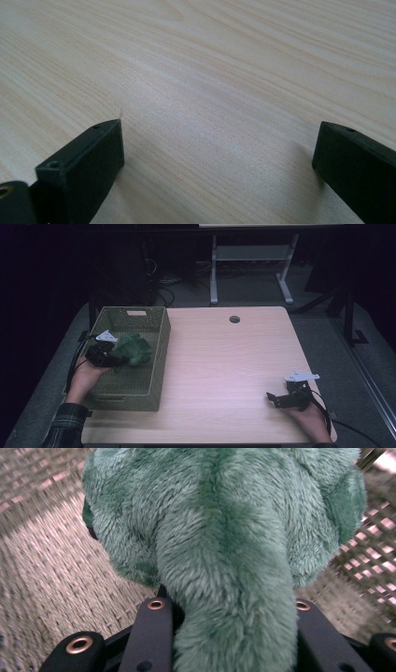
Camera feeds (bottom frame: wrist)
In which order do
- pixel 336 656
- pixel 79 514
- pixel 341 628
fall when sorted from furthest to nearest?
pixel 79 514
pixel 341 628
pixel 336 656

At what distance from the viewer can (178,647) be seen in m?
0.060

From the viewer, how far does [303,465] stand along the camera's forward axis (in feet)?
0.267

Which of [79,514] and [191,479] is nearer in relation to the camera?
[191,479]

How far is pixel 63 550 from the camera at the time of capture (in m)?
0.217

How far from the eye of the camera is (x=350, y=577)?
0.187 m

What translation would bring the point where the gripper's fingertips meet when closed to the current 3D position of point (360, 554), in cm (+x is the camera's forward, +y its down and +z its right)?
(4.9, -1.2, 12.2)

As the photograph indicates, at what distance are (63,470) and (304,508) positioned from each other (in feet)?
0.902

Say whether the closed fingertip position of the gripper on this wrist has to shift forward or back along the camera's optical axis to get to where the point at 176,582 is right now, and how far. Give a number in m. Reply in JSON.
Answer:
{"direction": "back", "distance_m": 0.042}

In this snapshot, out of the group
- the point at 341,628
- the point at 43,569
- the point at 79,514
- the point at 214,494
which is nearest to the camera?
the point at 214,494

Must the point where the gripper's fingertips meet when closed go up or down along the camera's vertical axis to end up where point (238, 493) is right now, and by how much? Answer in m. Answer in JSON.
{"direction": "up", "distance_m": 0.032}

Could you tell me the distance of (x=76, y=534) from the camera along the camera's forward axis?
22.3cm

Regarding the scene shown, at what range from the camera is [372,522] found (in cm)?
13.7

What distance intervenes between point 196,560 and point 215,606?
17 millimetres

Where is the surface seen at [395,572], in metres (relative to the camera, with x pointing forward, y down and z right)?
(0.148, 0.009, 0.145)

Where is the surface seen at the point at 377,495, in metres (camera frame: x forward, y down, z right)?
(0.122, -0.040, 0.109)

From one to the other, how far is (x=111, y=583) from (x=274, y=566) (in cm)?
17.7

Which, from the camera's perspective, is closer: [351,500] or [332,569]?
[351,500]

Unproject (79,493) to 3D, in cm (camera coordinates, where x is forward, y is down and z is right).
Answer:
(24.0, -8.0, -14.2)

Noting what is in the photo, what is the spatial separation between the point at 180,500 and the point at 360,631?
0.203 m

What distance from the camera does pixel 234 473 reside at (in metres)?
0.076

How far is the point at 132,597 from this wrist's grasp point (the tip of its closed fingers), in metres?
0.115

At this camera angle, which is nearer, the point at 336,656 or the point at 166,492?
the point at 336,656

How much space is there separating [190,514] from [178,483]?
15 mm

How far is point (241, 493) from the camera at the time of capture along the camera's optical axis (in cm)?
7.5

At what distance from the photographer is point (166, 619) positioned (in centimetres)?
7.0

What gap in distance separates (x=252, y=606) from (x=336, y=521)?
2.26 inches
